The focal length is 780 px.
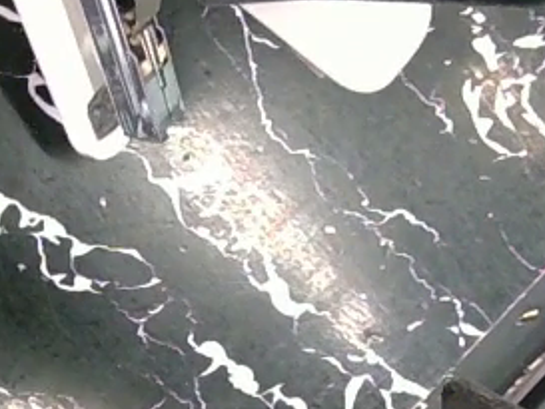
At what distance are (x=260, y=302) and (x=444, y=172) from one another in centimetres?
8.9

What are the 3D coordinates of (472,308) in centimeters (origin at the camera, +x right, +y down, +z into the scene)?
(8.1, 4.3, 32.1)

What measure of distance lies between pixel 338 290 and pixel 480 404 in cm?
17.0

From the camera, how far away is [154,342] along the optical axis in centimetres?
27.7

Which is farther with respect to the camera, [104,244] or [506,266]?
[506,266]

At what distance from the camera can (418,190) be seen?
30.9 centimetres

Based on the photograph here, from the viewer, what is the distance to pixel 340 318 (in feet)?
0.989

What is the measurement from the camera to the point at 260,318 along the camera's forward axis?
0.290 meters

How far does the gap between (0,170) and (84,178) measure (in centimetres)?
2.8

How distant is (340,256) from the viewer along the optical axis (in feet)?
0.983

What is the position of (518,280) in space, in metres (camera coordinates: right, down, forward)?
(0.101, 0.032, 0.327)

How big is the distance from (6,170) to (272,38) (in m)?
0.104

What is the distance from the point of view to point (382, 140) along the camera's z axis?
30.3 cm

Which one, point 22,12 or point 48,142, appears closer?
point 22,12

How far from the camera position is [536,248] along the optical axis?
0.329m

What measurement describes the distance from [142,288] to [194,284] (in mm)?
19

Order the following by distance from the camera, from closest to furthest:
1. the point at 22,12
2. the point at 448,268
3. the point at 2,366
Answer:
1. the point at 22,12
2. the point at 2,366
3. the point at 448,268

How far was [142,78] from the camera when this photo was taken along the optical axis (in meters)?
0.221

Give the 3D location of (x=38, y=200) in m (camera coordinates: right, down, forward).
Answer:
(-0.079, -0.001, 0.261)

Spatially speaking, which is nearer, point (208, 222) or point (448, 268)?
point (208, 222)

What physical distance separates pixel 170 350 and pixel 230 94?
0.309 ft

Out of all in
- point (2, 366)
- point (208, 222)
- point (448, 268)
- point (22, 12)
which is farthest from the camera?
point (448, 268)

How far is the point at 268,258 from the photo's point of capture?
0.951 feet
